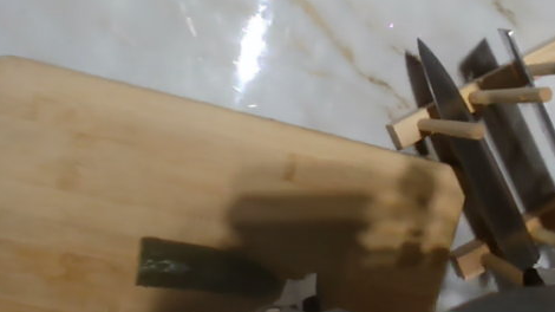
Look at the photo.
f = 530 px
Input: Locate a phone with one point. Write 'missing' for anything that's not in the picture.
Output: missing
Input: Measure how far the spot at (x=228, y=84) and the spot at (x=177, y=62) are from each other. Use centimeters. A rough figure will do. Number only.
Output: 4
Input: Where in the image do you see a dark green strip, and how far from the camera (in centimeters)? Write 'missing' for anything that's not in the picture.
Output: (x=206, y=267), 36 centimeters
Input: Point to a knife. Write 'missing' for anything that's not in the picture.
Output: (x=472, y=161)
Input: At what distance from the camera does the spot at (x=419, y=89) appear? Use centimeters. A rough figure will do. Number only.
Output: 40
